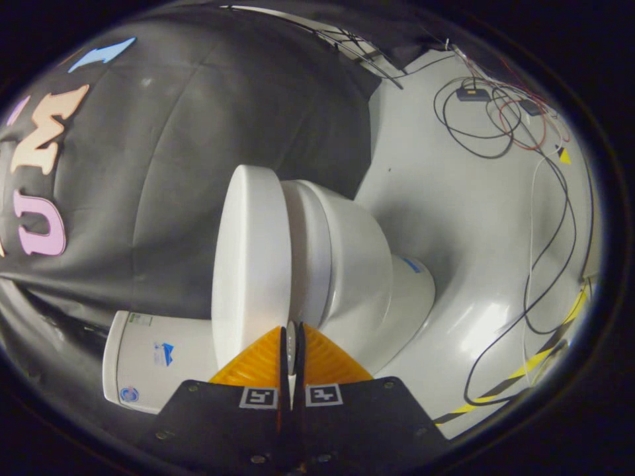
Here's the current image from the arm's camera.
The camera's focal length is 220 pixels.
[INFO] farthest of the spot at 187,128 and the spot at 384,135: The spot at 384,135
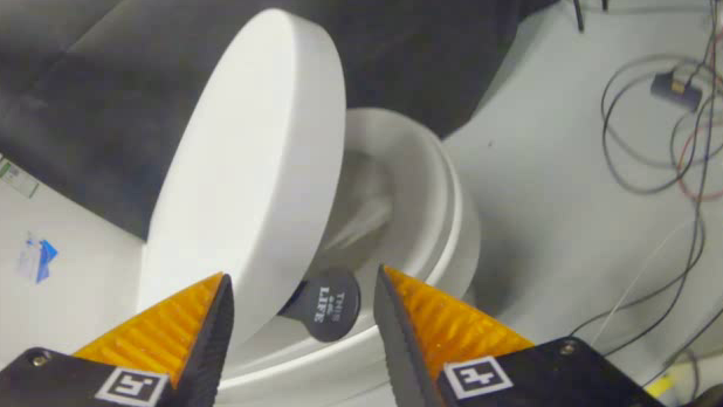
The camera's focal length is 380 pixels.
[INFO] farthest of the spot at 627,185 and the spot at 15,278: The spot at 627,185
